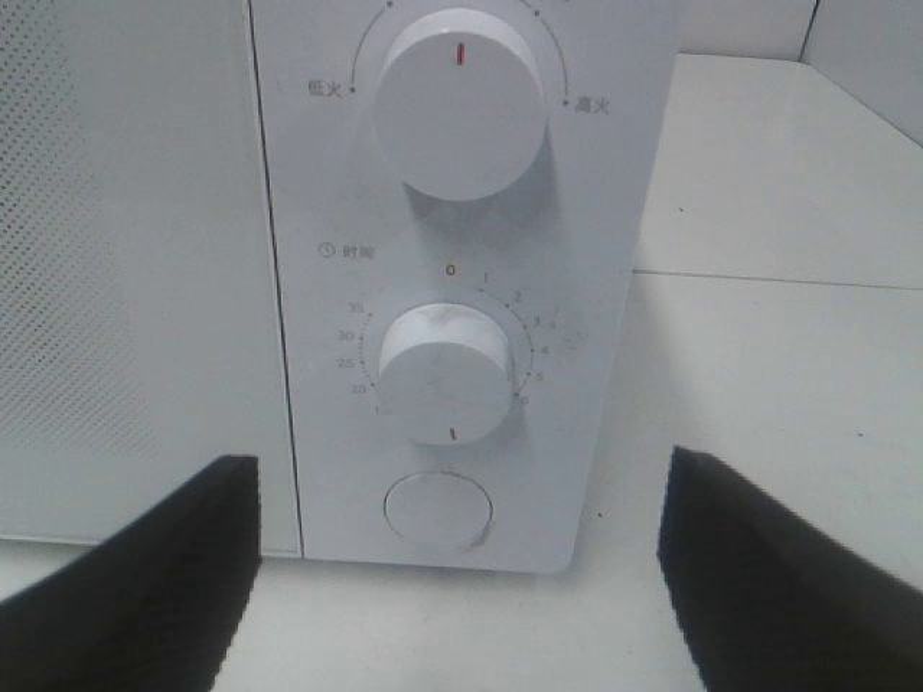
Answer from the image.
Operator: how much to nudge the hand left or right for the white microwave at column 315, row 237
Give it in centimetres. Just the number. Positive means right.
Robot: -3.6
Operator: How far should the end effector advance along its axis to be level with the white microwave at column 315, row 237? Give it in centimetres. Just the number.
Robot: 8.0
